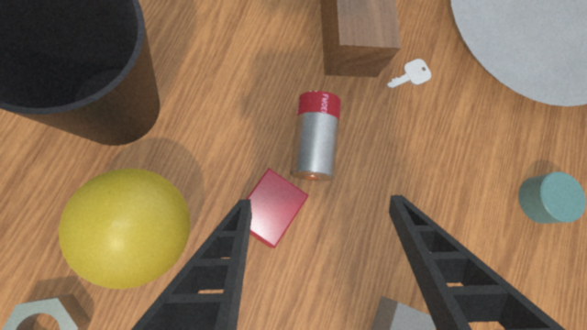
From the block at [273, 207], how far is the plate at [530, 45] in m? Answer in JSON.
=> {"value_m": 0.296}
Is the cup at [78, 66] less than 0.1 meters out from the lens? Answer in JSON.
=> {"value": false}
From the camera's point of view, which is nearer: the ball at [124, 228] or the battery at [315, 137]? Answer in JSON.
=> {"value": "ball"}
the camera and the key at [412, 74] less than 0.6 meters apart? Answer in JSON.
=> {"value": true}
Is the block at [273, 207] further back in the scene than the plate at [530, 45]? Answer in JSON.
=> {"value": false}
